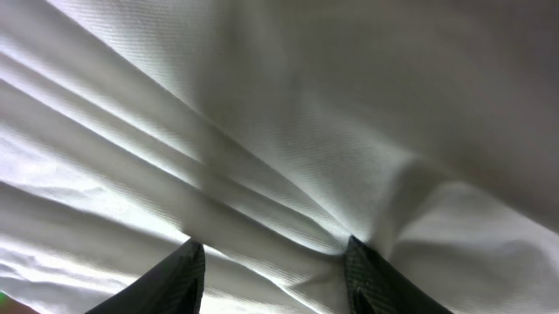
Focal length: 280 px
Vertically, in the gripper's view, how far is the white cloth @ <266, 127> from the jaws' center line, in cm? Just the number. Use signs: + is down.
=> -4.7
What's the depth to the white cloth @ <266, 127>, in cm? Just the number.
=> 7.4
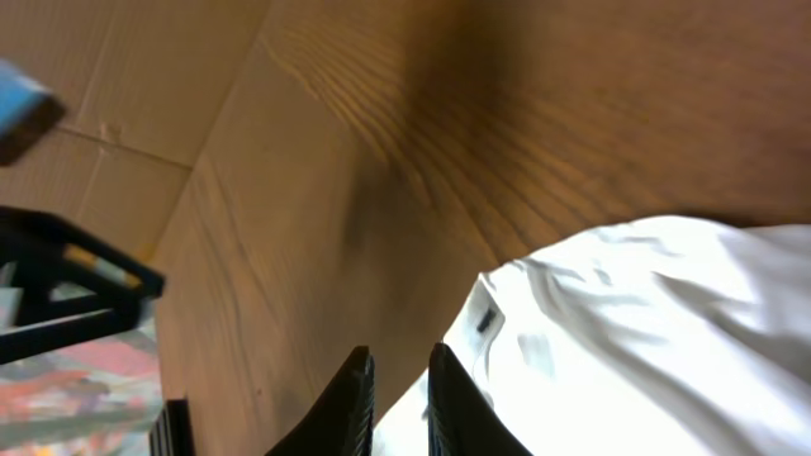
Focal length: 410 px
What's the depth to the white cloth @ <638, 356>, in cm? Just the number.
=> 16.8
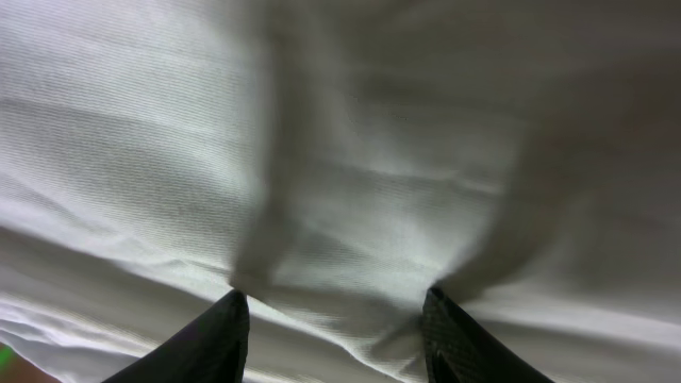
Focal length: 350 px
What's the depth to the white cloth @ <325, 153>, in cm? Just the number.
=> 7.2
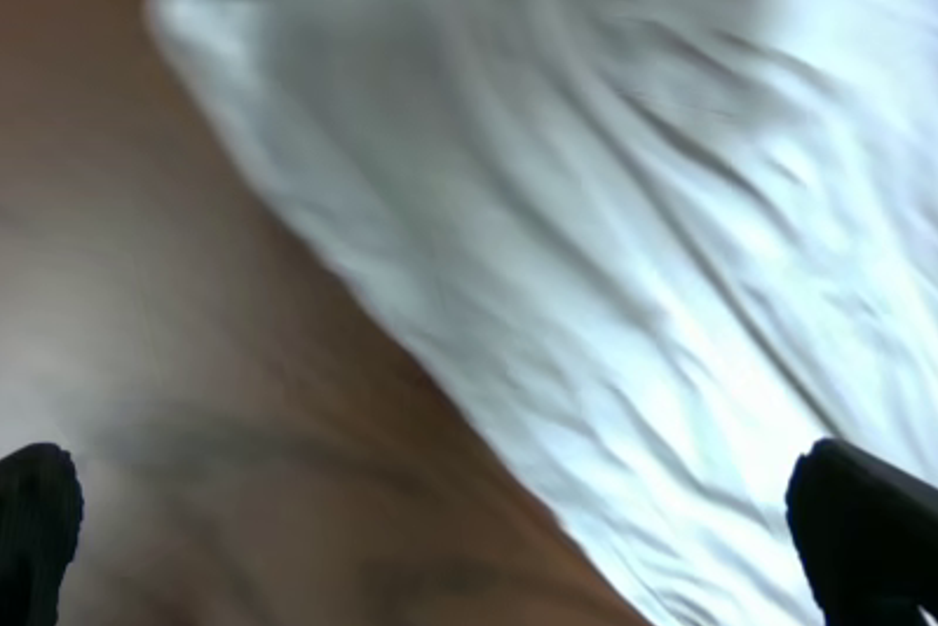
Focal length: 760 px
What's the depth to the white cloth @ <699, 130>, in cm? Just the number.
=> 26.9
